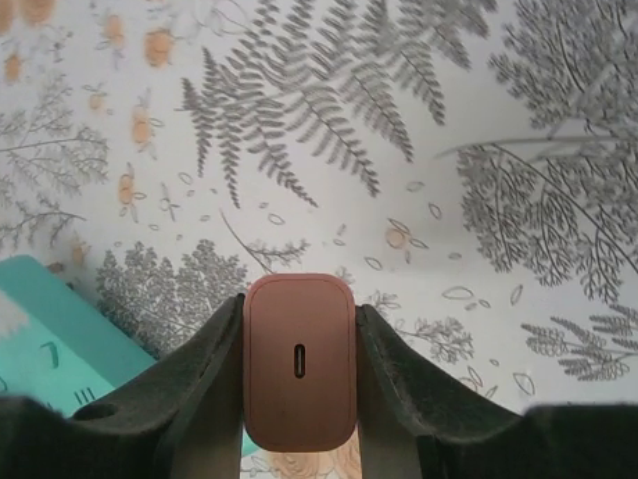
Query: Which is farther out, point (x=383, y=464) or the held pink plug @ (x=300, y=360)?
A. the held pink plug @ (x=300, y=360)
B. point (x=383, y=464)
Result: A
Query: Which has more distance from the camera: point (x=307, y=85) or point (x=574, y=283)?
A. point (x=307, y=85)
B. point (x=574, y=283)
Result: A
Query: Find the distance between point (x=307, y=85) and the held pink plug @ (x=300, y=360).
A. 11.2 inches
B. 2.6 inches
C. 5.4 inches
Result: C
